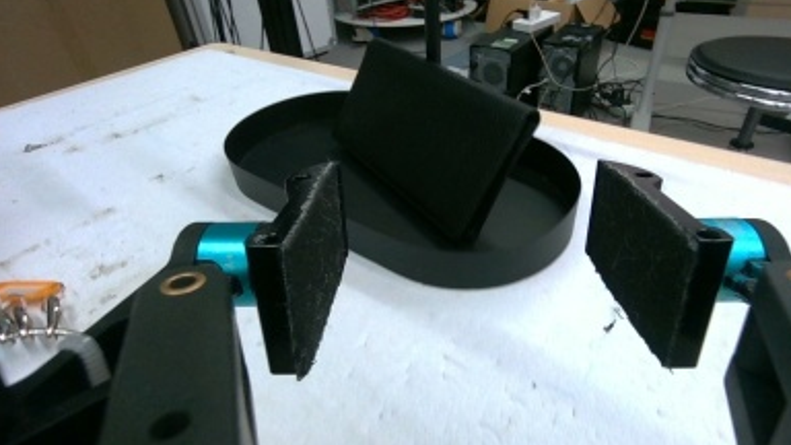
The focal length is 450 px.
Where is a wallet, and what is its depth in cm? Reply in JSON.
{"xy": [431, 130], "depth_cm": 31.0}
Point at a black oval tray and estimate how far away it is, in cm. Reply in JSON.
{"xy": [279, 141], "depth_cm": 42.2}
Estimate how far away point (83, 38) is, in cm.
165.6
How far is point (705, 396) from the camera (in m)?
0.20
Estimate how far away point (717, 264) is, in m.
0.07
